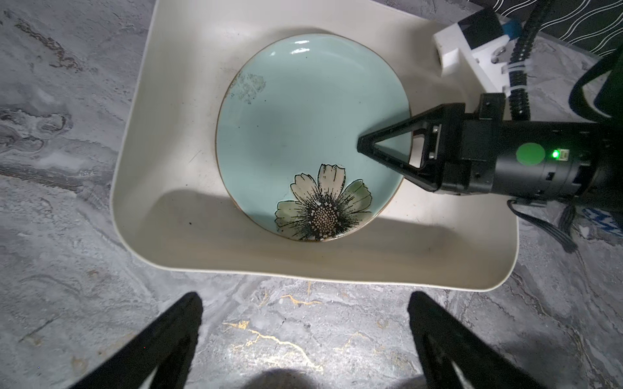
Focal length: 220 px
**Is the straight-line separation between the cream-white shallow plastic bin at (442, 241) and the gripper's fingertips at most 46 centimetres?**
Yes

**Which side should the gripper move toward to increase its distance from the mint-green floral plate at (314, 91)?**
Left

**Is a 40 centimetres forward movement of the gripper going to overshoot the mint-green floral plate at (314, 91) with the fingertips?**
Yes

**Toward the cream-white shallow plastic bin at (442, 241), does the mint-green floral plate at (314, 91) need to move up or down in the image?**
Down

